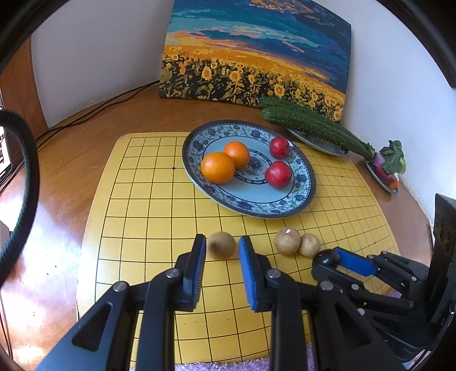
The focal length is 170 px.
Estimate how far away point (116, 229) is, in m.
0.142
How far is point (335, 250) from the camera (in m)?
0.140
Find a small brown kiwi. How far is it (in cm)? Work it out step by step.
Location: (221, 246)
Opposite edges: (220, 231), (223, 260)
Apparent span = sqrt((223 - 220)^2 + (260 - 231)^2) = 29 px
Actual span: about 2.5 cm
Distance = focal length * actual span / apparent span = 170 * 2.5 / 29 = 14.7 cm
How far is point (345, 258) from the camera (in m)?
0.138
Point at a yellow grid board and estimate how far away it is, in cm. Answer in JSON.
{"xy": [160, 200], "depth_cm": 17.0}
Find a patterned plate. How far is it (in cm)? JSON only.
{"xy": [302, 196], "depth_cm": 19.1}
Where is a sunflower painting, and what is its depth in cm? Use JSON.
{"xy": [256, 51], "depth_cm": 28.7}
